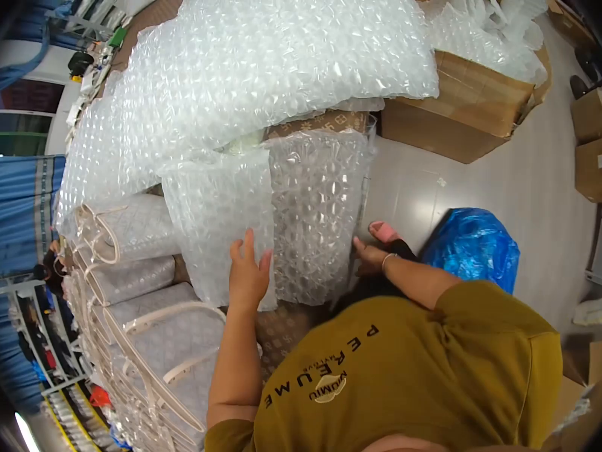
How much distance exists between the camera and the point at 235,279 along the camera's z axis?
40.2cm

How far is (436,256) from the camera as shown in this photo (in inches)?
35.95

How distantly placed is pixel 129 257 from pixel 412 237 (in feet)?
3.865

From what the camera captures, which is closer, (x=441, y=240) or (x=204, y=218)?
(x=204, y=218)

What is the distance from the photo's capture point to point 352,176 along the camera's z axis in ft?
1.402

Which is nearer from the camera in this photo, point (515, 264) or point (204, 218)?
point (204, 218)

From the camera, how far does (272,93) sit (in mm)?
294

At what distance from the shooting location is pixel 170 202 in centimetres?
40.1

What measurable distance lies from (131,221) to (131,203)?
0.291 feet

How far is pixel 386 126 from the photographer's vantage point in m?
0.985

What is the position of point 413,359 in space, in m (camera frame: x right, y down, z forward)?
(0.102, 0.121, 0.168)

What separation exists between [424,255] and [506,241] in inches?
16.73

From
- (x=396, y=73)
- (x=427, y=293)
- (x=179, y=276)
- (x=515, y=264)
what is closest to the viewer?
(x=396, y=73)

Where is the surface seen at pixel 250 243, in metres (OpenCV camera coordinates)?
(-0.097, 0.034, 0.440)

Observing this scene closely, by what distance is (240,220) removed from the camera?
440 millimetres

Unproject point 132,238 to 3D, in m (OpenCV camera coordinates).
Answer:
(-0.311, 0.021, 0.345)

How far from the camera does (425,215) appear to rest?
3.562ft

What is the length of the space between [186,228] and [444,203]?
1200 millimetres

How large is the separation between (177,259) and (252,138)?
16.63 inches

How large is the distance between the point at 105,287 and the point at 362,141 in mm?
644

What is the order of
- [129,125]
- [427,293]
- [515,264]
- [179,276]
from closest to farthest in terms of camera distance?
[427,293] → [129,125] → [179,276] → [515,264]

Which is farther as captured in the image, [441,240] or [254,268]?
[441,240]

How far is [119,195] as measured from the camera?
416 millimetres
